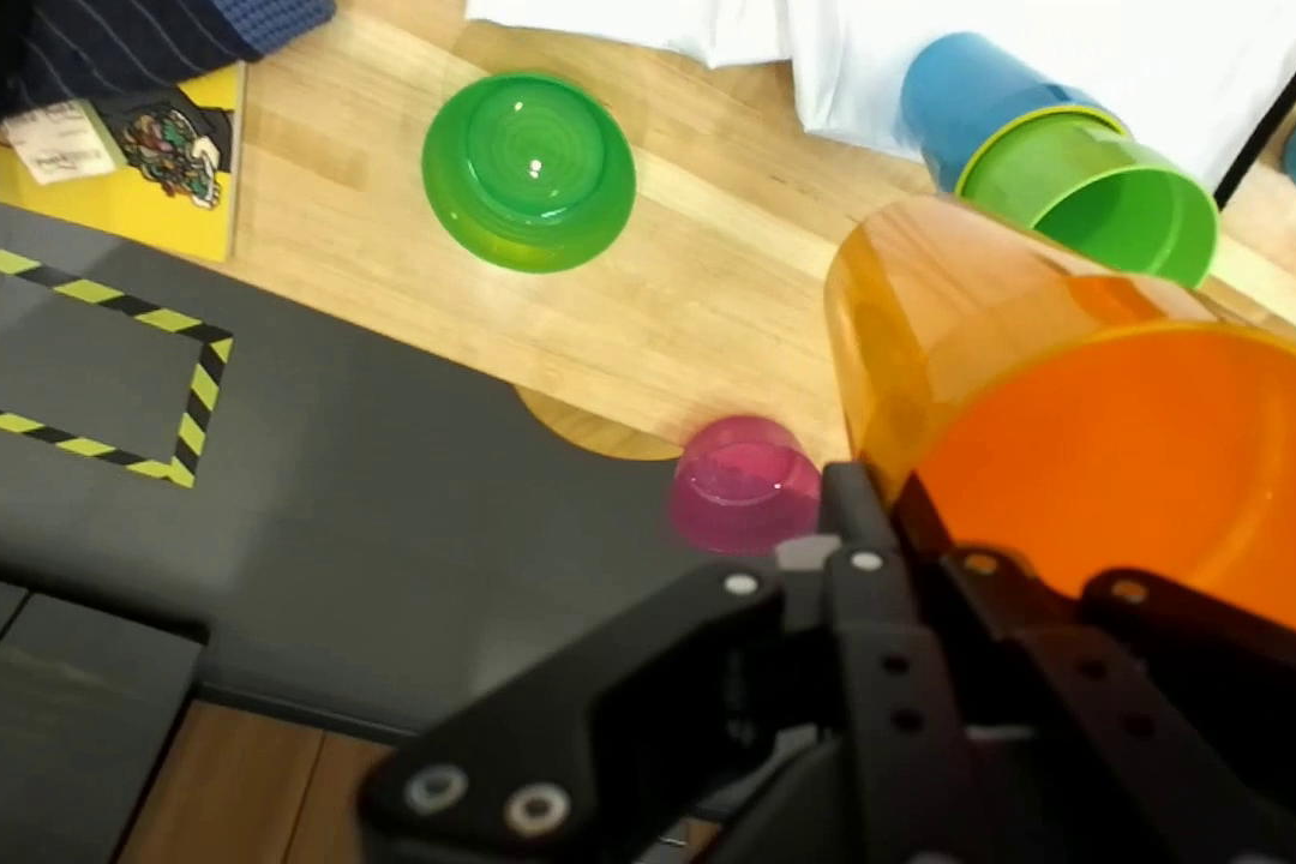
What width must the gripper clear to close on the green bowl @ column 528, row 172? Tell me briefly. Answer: Best guess: 11.8cm.
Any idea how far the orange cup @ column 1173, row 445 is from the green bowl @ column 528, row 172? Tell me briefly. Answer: Somewhere around 42.5cm.
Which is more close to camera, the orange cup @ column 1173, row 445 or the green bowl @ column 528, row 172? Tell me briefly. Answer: Going with the orange cup.
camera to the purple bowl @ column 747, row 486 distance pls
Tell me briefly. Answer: Close to 70.1cm.
